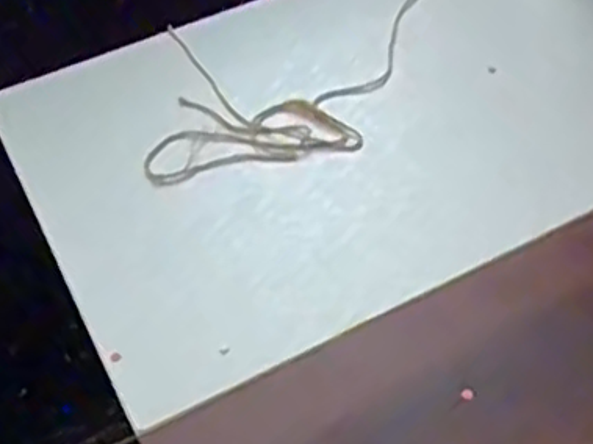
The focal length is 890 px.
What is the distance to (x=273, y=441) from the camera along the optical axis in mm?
384

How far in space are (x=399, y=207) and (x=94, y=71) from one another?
234 millimetres

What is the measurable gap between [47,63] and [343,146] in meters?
0.20

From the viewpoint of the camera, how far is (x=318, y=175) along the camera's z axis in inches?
19.83

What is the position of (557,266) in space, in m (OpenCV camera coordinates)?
(0.129, 0.022, 0.436)

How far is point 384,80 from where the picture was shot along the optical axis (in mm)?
560

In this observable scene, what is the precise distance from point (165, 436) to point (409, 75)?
0.28 metres

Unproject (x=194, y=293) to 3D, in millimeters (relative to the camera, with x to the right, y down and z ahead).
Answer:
(-51, 36, 452)

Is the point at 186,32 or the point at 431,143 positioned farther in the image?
the point at 186,32

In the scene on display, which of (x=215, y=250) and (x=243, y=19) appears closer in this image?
(x=215, y=250)

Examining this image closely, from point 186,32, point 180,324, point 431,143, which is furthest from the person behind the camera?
point 186,32

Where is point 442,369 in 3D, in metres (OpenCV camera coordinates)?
(0.066, 0.067, 0.402)

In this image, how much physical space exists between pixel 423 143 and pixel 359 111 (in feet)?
0.17

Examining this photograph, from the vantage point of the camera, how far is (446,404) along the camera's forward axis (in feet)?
1.28

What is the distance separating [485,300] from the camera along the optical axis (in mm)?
426

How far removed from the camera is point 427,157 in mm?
495

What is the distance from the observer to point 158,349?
42.4cm

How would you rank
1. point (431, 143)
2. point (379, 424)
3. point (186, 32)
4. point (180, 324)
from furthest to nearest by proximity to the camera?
1. point (186, 32)
2. point (431, 143)
3. point (180, 324)
4. point (379, 424)

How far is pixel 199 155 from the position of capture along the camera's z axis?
0.52 metres

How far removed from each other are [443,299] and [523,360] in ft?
0.16

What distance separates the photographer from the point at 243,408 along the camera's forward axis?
0.40m

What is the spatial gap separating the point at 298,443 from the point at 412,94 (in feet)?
0.80

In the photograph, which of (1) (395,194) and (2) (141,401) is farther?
(1) (395,194)
